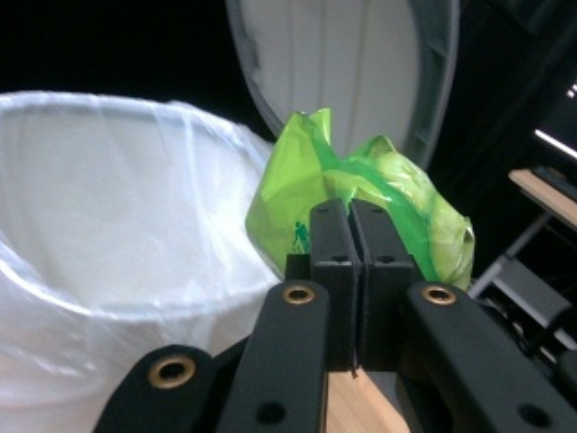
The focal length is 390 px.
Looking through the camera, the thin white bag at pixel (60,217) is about 0.316 metres away.
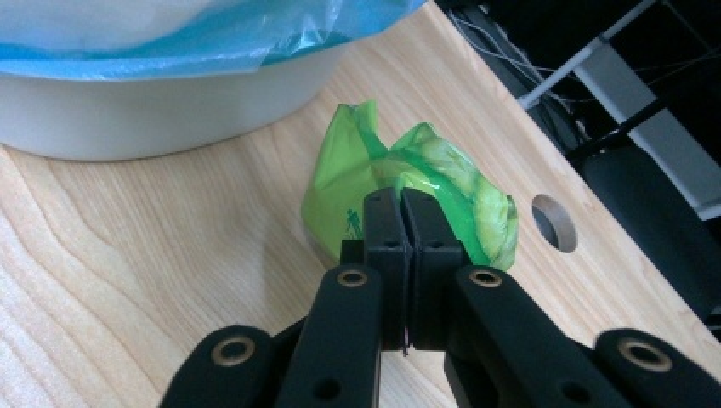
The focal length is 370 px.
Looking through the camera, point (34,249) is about 0.128 metres away.
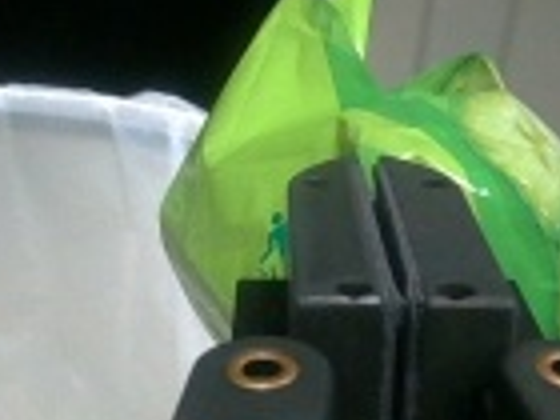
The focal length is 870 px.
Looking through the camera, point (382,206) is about 0.105 metres away.
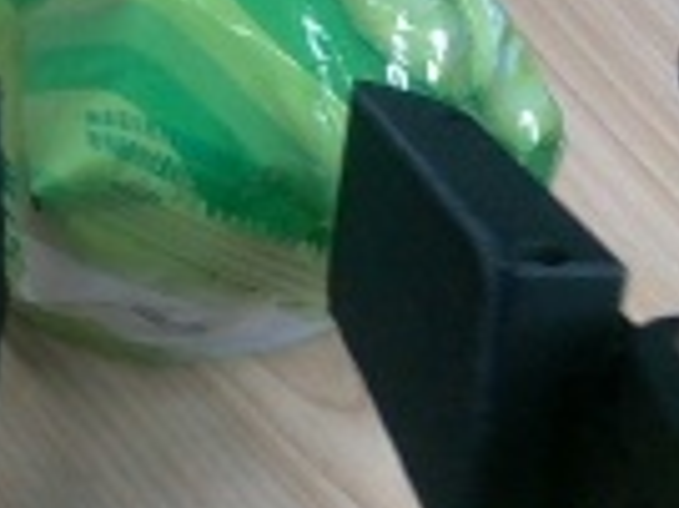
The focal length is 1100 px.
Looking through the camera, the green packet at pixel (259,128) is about 0.115 metres away.
